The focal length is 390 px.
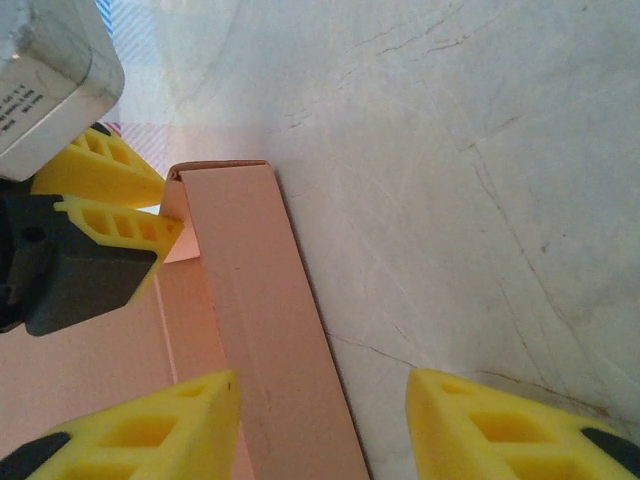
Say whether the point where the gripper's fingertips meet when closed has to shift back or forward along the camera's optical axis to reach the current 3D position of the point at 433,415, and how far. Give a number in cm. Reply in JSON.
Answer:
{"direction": "back", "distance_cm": 2.2}

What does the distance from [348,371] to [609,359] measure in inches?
3.36

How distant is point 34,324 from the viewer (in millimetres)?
133

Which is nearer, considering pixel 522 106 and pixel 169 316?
pixel 522 106

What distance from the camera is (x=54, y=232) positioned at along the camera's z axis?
0.393 feet

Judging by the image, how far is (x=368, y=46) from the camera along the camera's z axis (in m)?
0.11

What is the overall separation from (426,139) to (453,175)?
12 millimetres

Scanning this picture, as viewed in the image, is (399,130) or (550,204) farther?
(399,130)

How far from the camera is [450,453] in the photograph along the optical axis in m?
0.06

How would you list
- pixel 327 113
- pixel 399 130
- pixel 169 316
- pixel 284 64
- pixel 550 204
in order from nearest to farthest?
pixel 550 204 < pixel 399 130 < pixel 327 113 < pixel 284 64 < pixel 169 316

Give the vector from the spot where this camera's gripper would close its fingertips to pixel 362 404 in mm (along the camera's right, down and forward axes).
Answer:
(15, 21, 42)

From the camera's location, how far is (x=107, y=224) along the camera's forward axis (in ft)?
0.46

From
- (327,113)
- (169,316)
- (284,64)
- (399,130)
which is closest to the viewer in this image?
(399,130)

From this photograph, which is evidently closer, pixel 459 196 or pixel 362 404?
pixel 459 196

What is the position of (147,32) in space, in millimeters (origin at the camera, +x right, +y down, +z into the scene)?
(-151, -188, 351)

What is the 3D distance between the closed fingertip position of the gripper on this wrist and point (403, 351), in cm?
3.3

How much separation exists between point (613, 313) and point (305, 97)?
0.12 meters

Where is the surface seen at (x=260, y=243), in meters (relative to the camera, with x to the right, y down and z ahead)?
(-0.020, 0.001, 0.146)

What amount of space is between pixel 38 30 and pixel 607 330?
0.12 m

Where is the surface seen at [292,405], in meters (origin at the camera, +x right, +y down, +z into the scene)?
(-0.007, 0.054, 0.128)

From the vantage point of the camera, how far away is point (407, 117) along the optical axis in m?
0.10

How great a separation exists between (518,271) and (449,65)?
0.05 metres

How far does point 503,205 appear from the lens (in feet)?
0.27

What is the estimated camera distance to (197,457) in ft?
0.21

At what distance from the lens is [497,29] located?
8.0cm

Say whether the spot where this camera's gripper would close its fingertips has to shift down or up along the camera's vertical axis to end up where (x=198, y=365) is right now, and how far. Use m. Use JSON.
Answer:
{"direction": "down", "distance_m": 0.035}

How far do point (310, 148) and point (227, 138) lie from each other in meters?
0.09
